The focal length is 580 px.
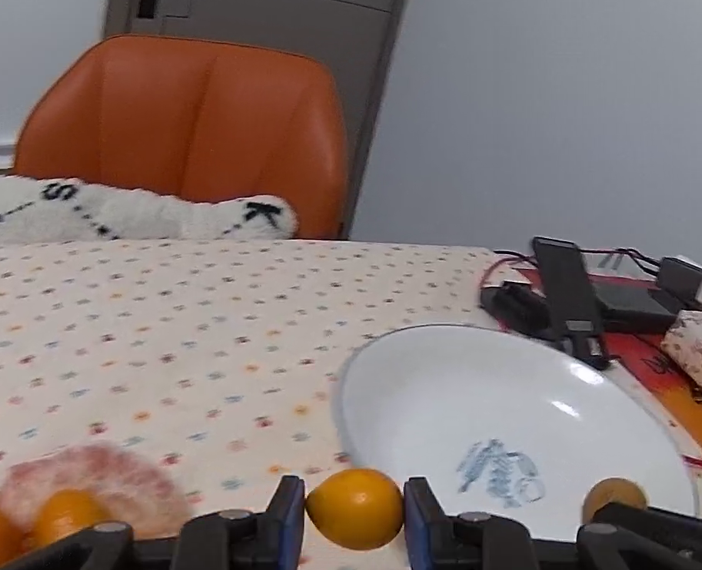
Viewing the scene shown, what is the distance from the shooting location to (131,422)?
0.282m

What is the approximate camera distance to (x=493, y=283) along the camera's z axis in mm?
563

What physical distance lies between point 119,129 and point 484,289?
0.568 metres

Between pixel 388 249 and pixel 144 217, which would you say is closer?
pixel 388 249

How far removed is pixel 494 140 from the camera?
1.363 m

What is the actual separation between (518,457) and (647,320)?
0.320m

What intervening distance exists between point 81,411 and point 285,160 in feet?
1.779

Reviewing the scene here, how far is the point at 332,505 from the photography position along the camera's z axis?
0.463 feet

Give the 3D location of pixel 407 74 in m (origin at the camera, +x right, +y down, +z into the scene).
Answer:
(0.172, -0.665, 1.707)

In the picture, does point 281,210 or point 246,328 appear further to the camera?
point 281,210

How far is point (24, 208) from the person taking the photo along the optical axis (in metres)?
0.655

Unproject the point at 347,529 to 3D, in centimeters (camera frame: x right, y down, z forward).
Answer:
(-0.1, 6.3, 13.8)

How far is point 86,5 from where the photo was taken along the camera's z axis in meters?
1.340

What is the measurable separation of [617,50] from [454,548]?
1173mm

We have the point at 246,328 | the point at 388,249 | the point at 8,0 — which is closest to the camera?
the point at 246,328

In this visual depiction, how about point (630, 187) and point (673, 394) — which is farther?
point (630, 187)

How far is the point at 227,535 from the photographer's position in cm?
9.7

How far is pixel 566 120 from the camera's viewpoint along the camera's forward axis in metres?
1.147

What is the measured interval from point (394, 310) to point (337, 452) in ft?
0.587

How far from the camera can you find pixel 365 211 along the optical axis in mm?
1946

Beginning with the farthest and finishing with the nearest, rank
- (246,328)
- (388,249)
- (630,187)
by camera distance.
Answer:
(630,187) > (388,249) > (246,328)

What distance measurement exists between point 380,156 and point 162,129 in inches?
44.88

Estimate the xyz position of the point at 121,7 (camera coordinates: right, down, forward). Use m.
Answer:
(-0.632, -0.794, 1.376)
